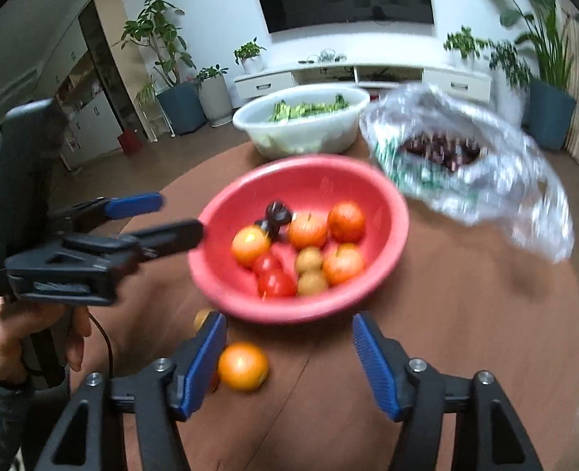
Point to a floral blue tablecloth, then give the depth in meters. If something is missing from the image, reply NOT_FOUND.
NOT_FOUND
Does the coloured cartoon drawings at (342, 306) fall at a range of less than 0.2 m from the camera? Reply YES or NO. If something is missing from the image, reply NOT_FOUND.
NOT_FOUND
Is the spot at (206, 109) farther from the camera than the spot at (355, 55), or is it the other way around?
the spot at (206, 109)
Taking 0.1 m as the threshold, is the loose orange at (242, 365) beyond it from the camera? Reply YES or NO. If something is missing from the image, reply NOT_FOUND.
YES
